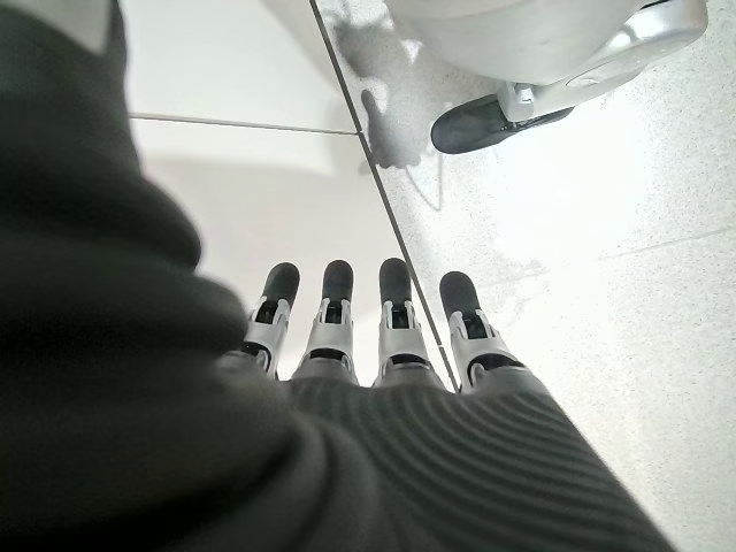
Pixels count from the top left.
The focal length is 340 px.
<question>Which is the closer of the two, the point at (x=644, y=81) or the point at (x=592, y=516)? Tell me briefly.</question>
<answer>The point at (x=592, y=516) sits closer.</answer>
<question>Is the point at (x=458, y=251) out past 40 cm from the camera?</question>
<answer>yep</answer>
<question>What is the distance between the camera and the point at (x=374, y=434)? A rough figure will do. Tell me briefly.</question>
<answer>Around 6 cm.</answer>
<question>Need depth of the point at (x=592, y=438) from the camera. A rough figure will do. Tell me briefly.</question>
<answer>Somewhere near 58 cm.</answer>
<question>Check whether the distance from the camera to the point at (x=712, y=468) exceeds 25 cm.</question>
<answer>yep</answer>
